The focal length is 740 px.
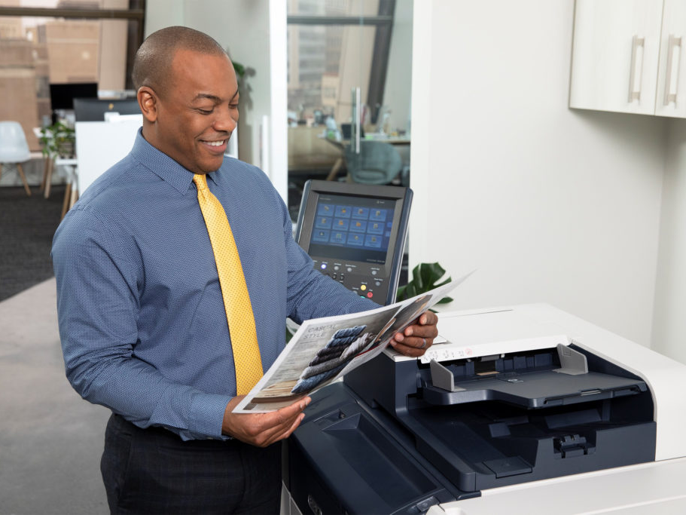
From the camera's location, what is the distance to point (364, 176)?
3.24m

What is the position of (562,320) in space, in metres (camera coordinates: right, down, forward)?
(0.52, 0.15, 1.74)

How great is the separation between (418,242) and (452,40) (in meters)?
0.73

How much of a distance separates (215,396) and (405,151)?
1.93 meters

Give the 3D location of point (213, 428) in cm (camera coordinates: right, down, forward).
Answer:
(-21, 28, 120)

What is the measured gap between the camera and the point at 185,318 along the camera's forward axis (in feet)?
4.32

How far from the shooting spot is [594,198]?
287 centimetres

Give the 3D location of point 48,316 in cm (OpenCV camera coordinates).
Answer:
(-208, 41, 519)

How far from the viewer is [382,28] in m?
3.03

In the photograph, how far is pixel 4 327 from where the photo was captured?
493 cm

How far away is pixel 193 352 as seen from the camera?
1.33 meters

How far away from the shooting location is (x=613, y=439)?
1.36 m

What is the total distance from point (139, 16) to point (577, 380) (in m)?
9.69

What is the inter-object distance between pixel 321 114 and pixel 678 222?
1.51 m

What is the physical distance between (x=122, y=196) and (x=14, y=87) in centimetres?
987

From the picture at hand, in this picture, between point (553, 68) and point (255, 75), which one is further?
point (255, 75)

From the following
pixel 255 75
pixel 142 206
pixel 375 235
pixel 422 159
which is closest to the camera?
pixel 142 206

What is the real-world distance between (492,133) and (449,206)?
31cm

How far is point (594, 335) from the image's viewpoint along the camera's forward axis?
1646 mm

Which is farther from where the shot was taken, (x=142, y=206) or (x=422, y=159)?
(x=422, y=159)

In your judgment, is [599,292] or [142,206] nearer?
[142,206]

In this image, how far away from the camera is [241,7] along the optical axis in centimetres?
361

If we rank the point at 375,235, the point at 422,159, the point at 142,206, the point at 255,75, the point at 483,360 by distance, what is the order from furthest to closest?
1. the point at 255,75
2. the point at 422,159
3. the point at 375,235
4. the point at 483,360
5. the point at 142,206
